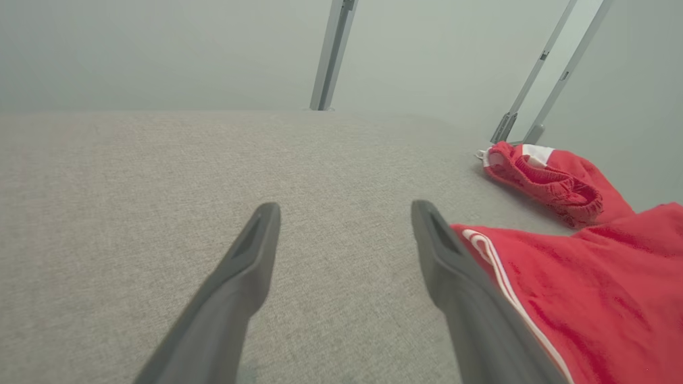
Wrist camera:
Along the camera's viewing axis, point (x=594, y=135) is 0.976 m out.
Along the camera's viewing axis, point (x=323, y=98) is 0.761 m out.
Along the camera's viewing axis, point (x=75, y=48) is 0.454 m out.
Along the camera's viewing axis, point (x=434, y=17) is 0.782 m out.
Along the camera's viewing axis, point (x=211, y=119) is 0.327 m out.
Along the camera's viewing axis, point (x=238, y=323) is 0.075 m out.
